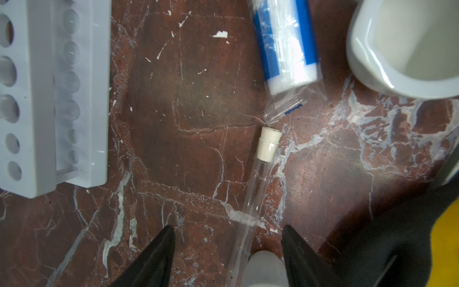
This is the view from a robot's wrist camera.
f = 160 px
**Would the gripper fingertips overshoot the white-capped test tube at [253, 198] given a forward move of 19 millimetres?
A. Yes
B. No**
B

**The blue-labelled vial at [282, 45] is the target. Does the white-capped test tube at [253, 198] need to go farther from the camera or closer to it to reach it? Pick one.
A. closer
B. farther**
A

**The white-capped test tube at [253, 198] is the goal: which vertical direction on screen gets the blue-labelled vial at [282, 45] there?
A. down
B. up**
A

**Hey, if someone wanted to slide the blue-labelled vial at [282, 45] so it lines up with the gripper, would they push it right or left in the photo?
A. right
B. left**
B

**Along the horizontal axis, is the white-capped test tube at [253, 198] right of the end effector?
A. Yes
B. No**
A

